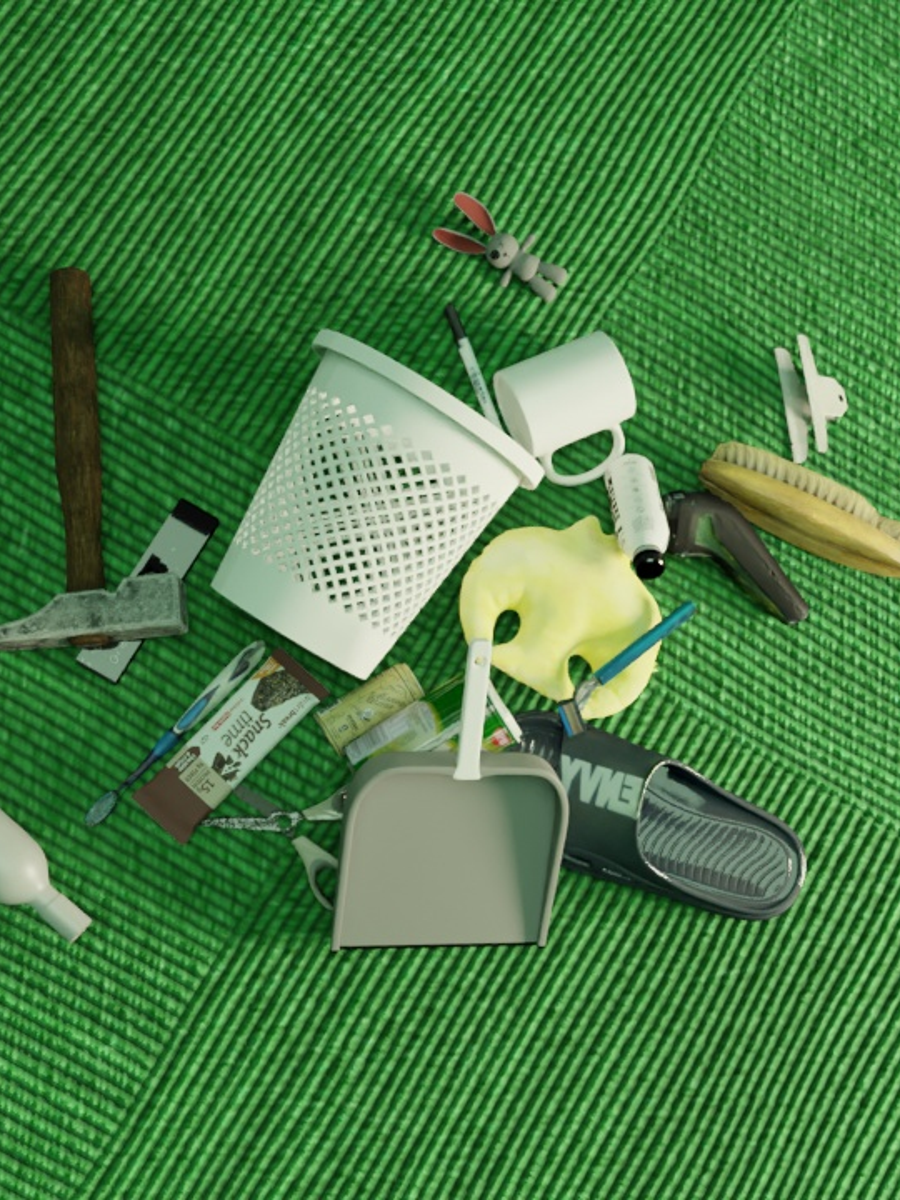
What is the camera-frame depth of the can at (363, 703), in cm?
116.9
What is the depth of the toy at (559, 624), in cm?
119.1
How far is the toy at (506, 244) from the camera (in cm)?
125.3
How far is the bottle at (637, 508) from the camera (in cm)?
119.7
